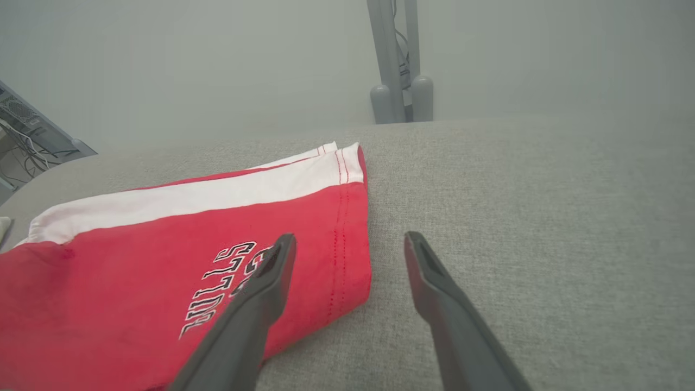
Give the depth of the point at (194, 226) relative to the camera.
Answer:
184 mm
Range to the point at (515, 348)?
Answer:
108 mm
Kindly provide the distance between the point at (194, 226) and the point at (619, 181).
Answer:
258 mm
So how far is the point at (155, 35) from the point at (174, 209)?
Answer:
514 mm
